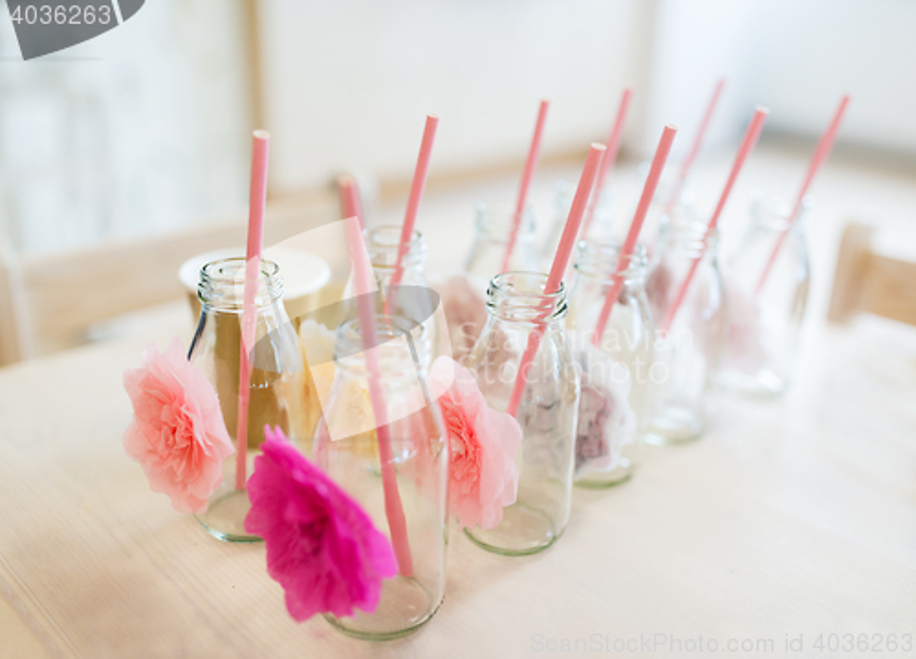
Seen from the camera, the clear glass bottle at (403, 469) lies at a depth of 58.3 cm.
distance from the magenta paper flower at (314, 535) to the pink drinking straw at (378, 398) is roughly 6.7 cm
Between the bottle neck at (387, 348) and the spot at (405, 244), the one that lies farther from the camera is the spot at (405, 244).
